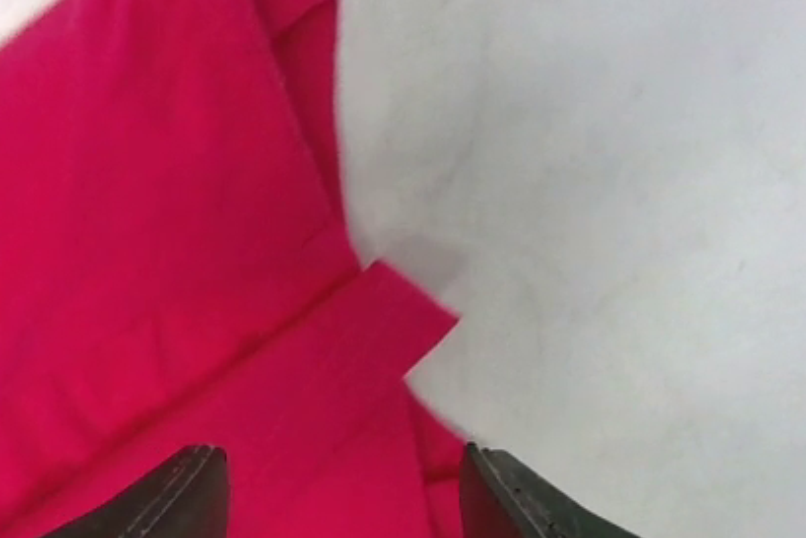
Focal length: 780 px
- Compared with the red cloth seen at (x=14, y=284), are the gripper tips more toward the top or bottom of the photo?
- The gripper tips are nearer the bottom of the photo than the red cloth seen at (x=14, y=284).
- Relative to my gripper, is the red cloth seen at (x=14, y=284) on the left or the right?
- To center on the red cloth, the arm must translate left.
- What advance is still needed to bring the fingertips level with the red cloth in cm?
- Counting only the direction the gripper points, the red cloth is ahead of the jaw tips by 6.9 cm.
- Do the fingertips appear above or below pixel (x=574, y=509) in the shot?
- In the shot, the fingertips are above pixel (x=574, y=509).
